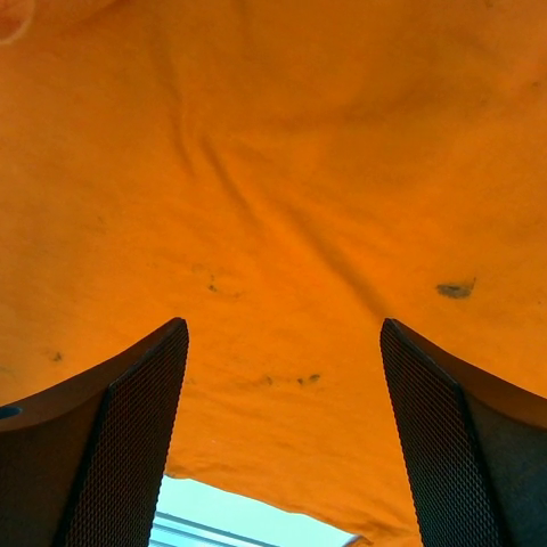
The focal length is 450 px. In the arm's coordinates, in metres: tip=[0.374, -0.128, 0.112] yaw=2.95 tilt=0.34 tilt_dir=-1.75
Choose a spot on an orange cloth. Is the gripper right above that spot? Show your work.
Orange cloth: at (270, 173)
Going straight down, the gripper lands at: (285, 213)
Gap right in the image: about -0.007 m
Gap up in the image: about 0.022 m
Image right, in the arm's axes = (cos(yaw), sin(yaw)) = (cos(2.95), sin(2.95)) = (-0.982, 0.190)
Image up, in the arm's axes = (-sin(yaw), cos(yaw)) = (-0.190, -0.982)
Move = gap right * image right + gap up * image up = -0.007 * (-0.982, 0.190) + 0.022 * (-0.190, -0.982) = (0.003, -0.023) m
New position = tip + move = (0.374, -0.128) + (0.003, -0.023) = (0.377, -0.151) m
Distance to move = sqrt(0.003^2 + (-0.023)^2) = 0.023 m
Lined up (within 0.02 m)? 0.023 >= 0.02, so no
